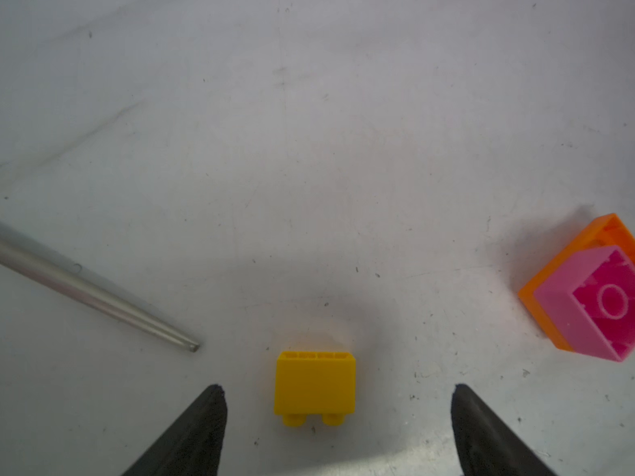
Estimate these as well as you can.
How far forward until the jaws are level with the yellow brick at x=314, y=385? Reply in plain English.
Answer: In the pointing direction, the distance still to close between the jaws and the yellow brick at x=314, y=385 is 0.7 cm.
